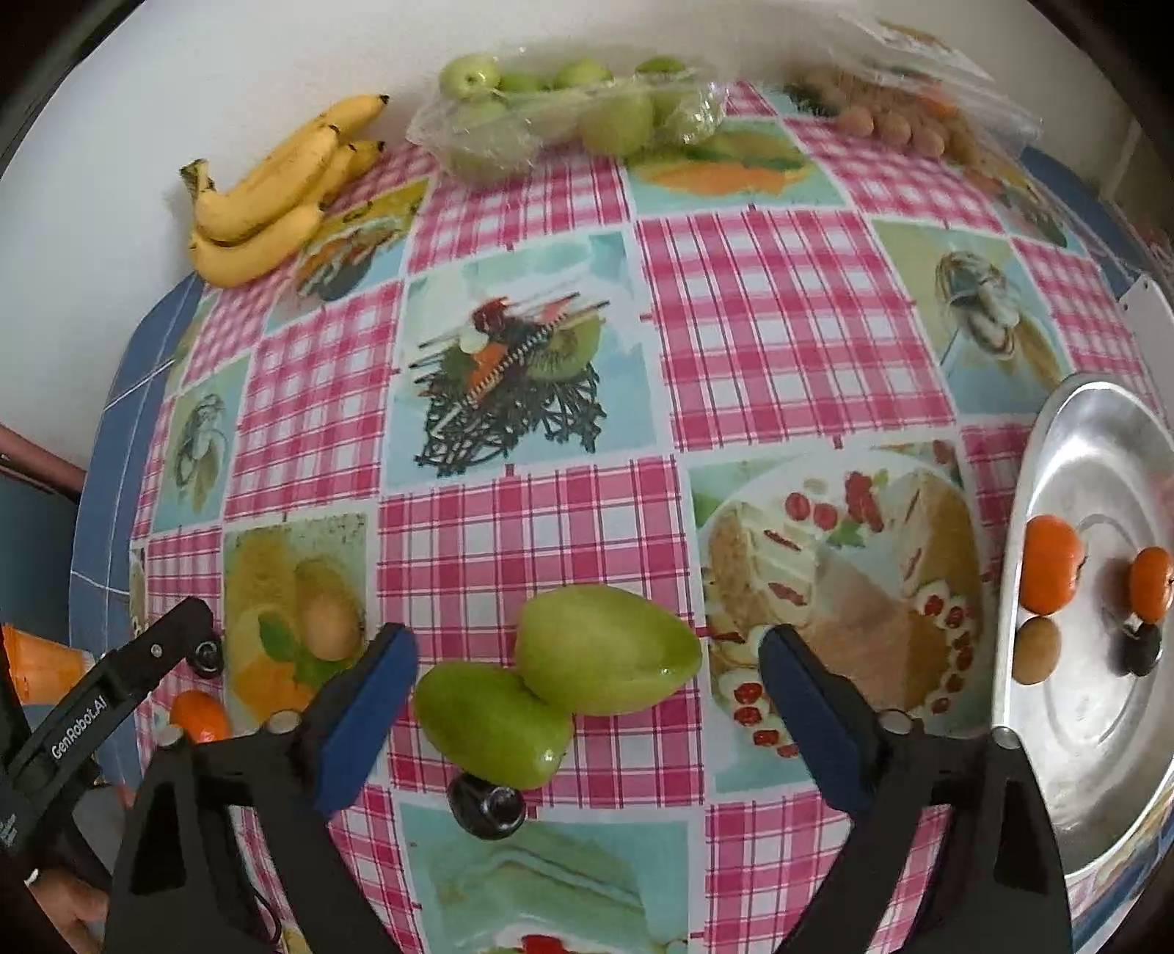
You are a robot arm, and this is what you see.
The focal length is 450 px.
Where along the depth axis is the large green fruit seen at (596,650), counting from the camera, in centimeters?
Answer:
Maybe 11.3 cm.
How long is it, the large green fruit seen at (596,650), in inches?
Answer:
It measures roughly 2.1 in.
